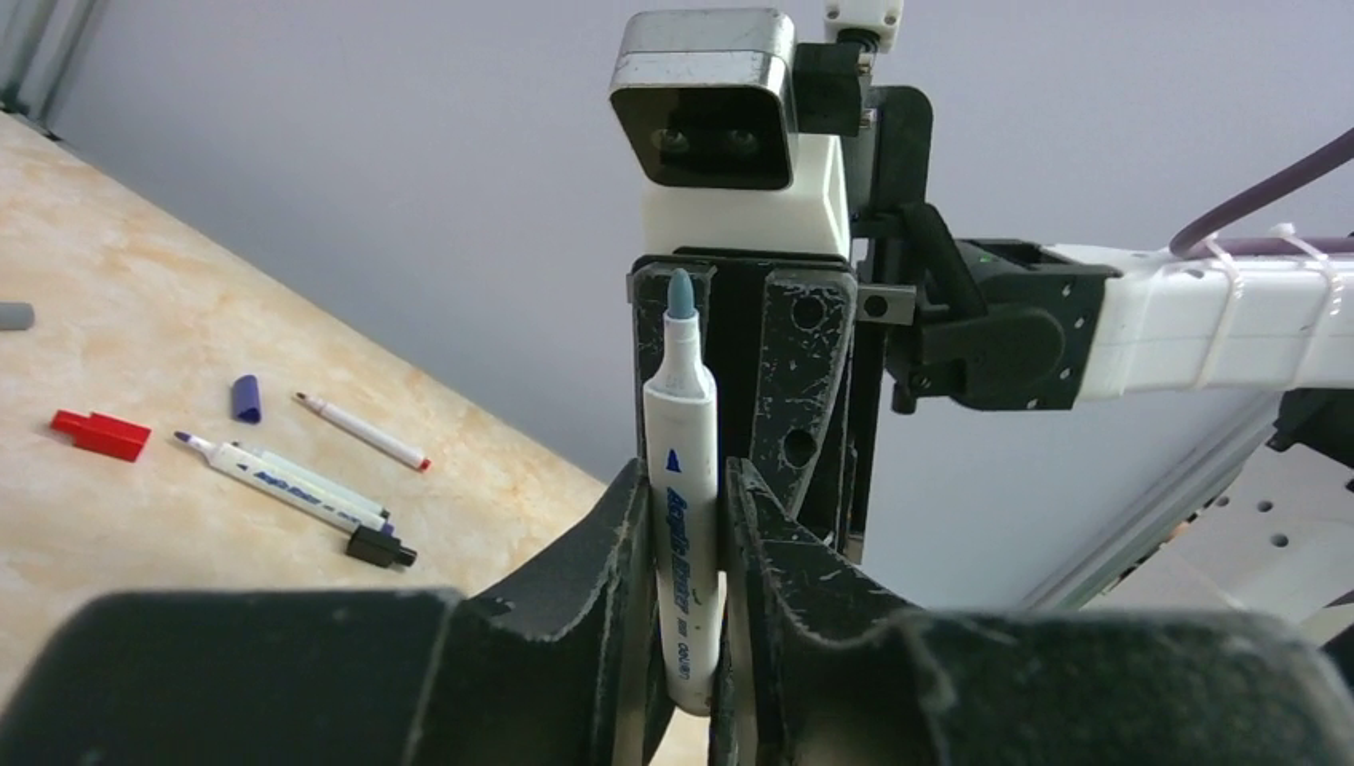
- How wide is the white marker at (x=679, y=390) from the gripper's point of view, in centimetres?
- 1.1 cm.
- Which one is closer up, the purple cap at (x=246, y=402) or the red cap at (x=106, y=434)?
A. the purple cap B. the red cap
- B
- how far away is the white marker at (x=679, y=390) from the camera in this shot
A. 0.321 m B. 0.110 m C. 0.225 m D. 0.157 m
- B
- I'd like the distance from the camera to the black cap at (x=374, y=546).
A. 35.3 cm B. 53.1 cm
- A
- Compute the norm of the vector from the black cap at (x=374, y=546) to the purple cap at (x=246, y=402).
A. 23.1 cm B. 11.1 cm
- B
